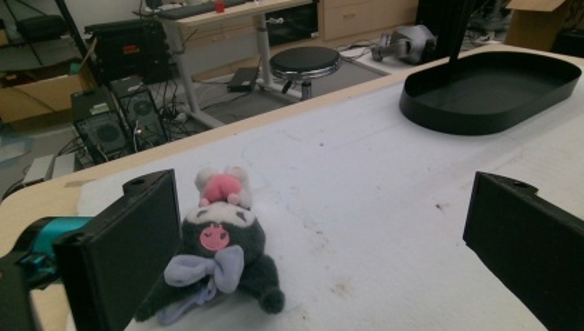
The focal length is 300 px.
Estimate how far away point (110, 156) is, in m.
1.346
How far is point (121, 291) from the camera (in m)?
0.063
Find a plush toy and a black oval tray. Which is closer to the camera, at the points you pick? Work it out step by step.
Plush toy: pixel (219, 265), depth ≈ 19.1 cm
Black oval tray: pixel (480, 93), depth ≈ 46.5 cm
Depths: 19.1 < 46.5
Closer: plush toy
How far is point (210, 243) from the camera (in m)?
0.200
